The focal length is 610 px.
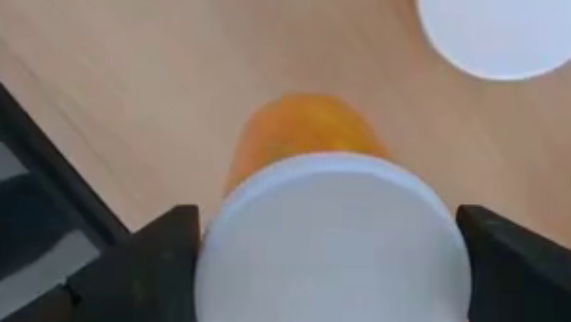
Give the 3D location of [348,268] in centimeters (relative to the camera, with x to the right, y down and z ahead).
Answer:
(0.9, 1.6, 9.3)

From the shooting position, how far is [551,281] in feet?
0.25

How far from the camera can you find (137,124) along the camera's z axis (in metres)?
0.23

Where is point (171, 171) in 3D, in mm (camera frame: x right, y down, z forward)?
(-45, 4, 240)

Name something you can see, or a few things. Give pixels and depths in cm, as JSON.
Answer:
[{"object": "orange medicine bottle", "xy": [331, 275], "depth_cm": 9.4}]

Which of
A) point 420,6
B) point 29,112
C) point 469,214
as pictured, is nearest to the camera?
point 469,214

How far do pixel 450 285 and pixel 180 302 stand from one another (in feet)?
0.13

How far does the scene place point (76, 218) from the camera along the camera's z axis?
0.30m

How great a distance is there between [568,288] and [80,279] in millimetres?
59

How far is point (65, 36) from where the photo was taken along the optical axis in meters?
0.23

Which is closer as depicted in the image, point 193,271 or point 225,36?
point 193,271

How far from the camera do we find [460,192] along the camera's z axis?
0.23 metres

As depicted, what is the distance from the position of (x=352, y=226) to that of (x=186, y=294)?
2.7 cm

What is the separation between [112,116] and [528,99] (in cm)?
15.4

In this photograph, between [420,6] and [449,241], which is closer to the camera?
[449,241]

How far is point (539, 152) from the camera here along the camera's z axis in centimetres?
22.2

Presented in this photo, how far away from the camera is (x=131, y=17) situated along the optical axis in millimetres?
223

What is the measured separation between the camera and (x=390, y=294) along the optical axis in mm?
95
